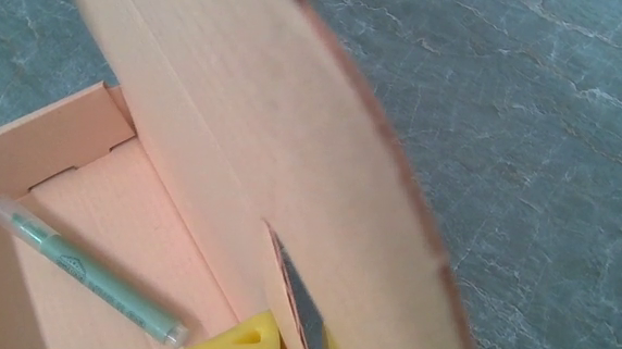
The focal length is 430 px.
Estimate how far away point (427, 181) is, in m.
0.21
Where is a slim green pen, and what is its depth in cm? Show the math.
Location: (87, 272)
Opposite edges: (80, 281), (96, 260)
Size in the image = sqrt((96 - 80)**2 + (281 - 260)**2) = 26 px
Actual size ~ 1.1 cm
Depth = focal length * actual size / size in the image = 430 * 1.1 / 26 = 18.2 cm
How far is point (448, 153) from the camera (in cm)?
21.9
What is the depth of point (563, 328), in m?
0.18
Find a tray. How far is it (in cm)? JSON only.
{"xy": [32, 150], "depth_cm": 20.4}
